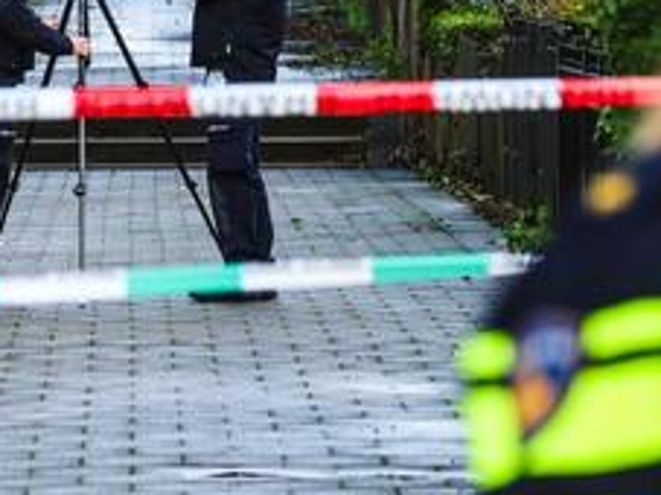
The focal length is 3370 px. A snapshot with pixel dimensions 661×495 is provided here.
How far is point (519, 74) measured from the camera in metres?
19.1

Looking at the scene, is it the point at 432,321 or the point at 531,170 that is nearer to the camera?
the point at 432,321

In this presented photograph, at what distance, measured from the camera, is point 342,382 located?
11.9m

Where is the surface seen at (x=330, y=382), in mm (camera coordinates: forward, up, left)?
(11890, -476, 0)

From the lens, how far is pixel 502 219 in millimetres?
19374

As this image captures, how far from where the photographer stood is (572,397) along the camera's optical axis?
2644 mm

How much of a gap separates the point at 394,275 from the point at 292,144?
15.5 metres

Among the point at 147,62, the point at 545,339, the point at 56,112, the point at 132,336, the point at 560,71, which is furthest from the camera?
the point at 147,62

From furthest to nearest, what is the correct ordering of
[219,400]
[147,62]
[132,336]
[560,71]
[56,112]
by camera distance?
[147,62] → [560,71] → [132,336] → [219,400] → [56,112]

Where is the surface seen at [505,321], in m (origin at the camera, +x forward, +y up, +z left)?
(2.76, -0.06, -0.14)

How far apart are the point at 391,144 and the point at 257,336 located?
10946 mm

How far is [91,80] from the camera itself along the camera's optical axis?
1007 inches

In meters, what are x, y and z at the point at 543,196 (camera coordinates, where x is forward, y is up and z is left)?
(18.05, 0.27, -1.13)

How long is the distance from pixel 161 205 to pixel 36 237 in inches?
88.2

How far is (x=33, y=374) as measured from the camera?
485 inches

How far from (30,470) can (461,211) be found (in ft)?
34.1

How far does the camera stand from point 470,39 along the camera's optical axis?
22132 millimetres

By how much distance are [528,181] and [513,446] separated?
52.5 ft

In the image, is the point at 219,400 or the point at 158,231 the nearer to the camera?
the point at 219,400

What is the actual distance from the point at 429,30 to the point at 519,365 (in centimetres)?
2170

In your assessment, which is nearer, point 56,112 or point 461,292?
point 56,112

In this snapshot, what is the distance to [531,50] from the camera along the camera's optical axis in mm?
18642

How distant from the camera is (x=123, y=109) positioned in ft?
31.7
